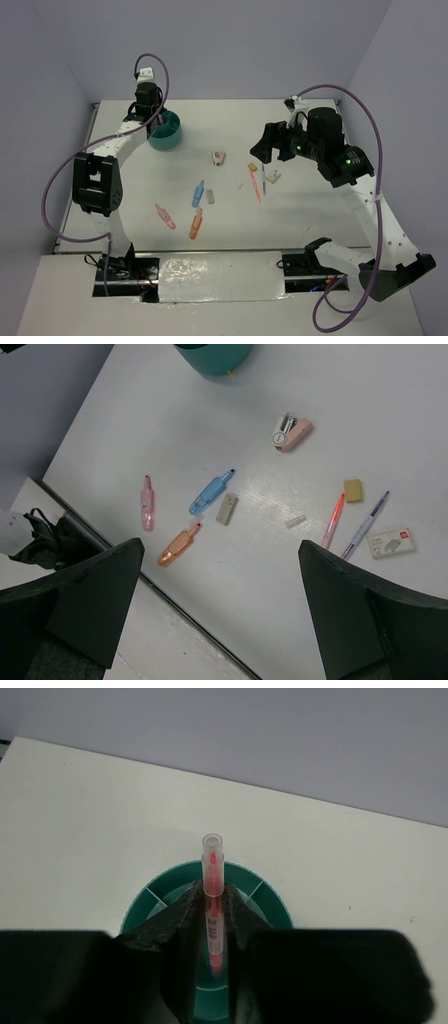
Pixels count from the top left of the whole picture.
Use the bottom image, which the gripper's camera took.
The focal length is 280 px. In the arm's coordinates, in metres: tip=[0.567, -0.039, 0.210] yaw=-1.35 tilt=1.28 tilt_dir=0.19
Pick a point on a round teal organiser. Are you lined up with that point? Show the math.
Round teal organiser: pixel (274, 898)
Going straight down, the gripper lands at: (202, 933)
Error right in the picture ≈ 0.061 m
Error up in the picture ≈ 0.020 m
Picture right, in the arm's axes = (cos(yaw), sin(yaw)) = (cos(-1.35), sin(-1.35)) = (0.219, -0.976)
Picture up, in the arm's axes = (-sin(yaw), cos(yaw)) = (0.976, 0.219)
Move = error right × picture right + error up × picture up = 0.061 × (0.219, -0.976) + 0.020 × (0.976, 0.219) = (0.033, -0.055) m
Goal = tip + move = (0.567, -0.039) + (0.033, -0.055) = (0.600, -0.094) m
Length of the move = √(0.033² + (-0.055)²) = 0.064 m
Lined up (within 0.02 m)? 0.064 ≥ 0.02, so no
